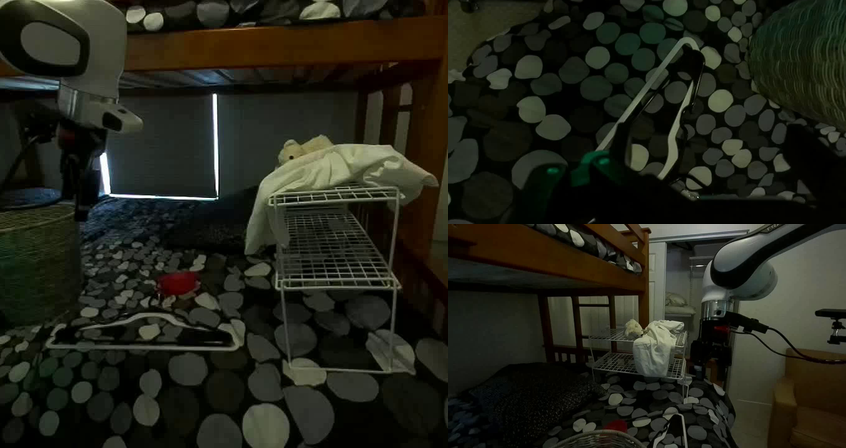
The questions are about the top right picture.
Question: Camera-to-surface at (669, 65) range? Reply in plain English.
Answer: Estimated at 51.2 centimeters.

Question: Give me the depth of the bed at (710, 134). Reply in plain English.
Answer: Looks like 54.7 centimeters.

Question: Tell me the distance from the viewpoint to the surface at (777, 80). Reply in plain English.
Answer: About 46.6 centimeters from the camera.

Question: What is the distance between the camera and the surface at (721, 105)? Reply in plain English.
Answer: It's about 54.3 centimeters away.

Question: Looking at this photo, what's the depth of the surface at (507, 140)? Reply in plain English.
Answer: I'd estimate 49.5 centimeters.

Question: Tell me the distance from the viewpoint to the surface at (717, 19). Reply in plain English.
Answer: Around 53.1 centimeters.

